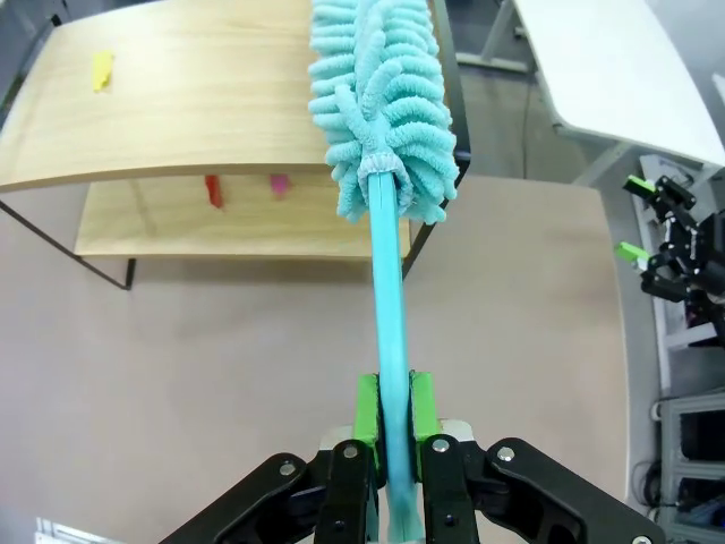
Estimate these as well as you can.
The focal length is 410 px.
The z-distance from the camera to the surface at x=356, y=380 is 55.4 cm.
The camera sees the surface at x=48, y=289 at a depth of 54.1 cm.
Of the turquoise fluffy duster @ x=383, y=103 and the surface at x=667, y=500, the shallower in depth is the turquoise fluffy duster @ x=383, y=103.
The distance between the lens and the surface at x=290, y=179 is 45.0 cm.
The depth of the surface at x=647, y=60 is 85.2 cm.
As the crow flies, the surface at x=356, y=380 to the turquoise fluffy duster @ x=383, y=103 is 46.5 cm.
